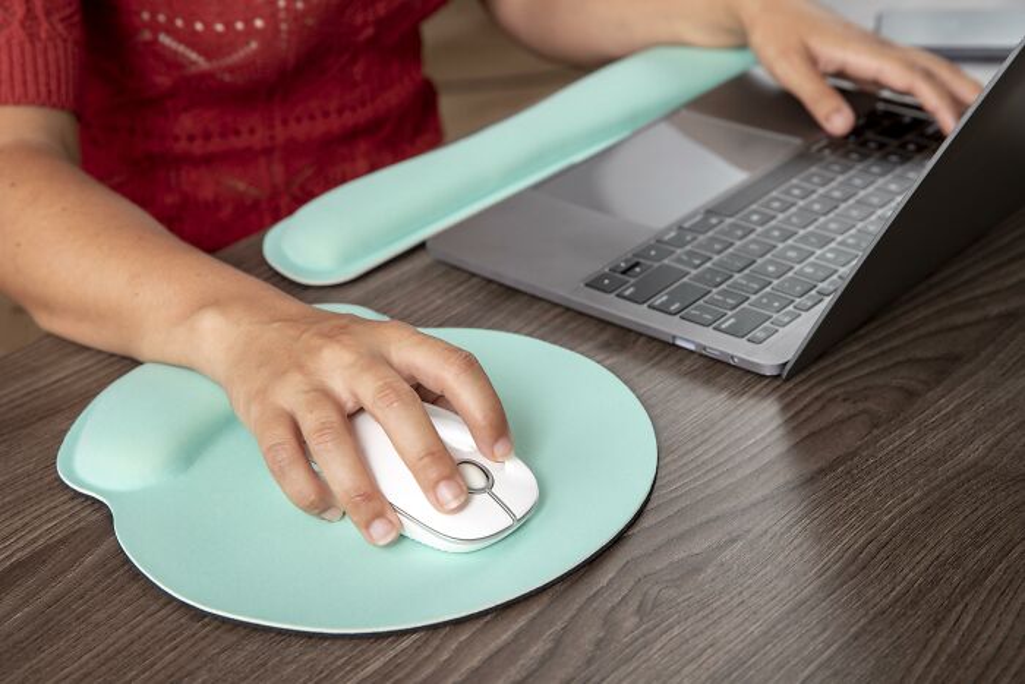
Can you tell how far the spot at (838, 573) is from the camera (inches)? Just the number.
28.8

Depth to the laptop keyboard at pixel (778, 233), please. Give it in inches. Just the number.
36.7

What's the depth to the laptop trackpad at pixel (671, 169) (inches)? Just the number.
39.6

